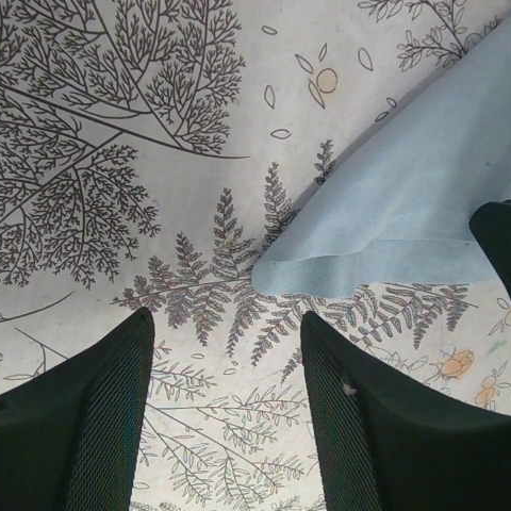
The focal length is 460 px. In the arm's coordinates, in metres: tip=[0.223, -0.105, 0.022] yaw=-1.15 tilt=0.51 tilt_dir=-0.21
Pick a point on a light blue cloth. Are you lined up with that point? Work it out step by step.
Light blue cloth: pixel (466, 151)
Where the gripper would land: (213, 290)
Offset right in the image ≈ 0.097 m
Offset up in the image ≈ 0.044 m
Image right, in the arm's axes = (cos(yaw), sin(yaw)) = (cos(-1.15), sin(-1.15)) = (0.408, -0.913)
Image up, in the arm's axes = (-sin(yaw), cos(yaw)) = (0.913, 0.408)
Move = offset right × image right + offset up × image up = 0.097 × (0.408, -0.913) + 0.044 × (0.913, 0.408) = (0.080, -0.071) m
New position = tip + move = (0.223, -0.105) + (0.080, -0.071) = (0.303, -0.176) m
Length of the move = √(0.080² + (-0.071)²) = 0.107 m
Lined up (within 0.02 m)? 0.107 ≥ 0.02, so no
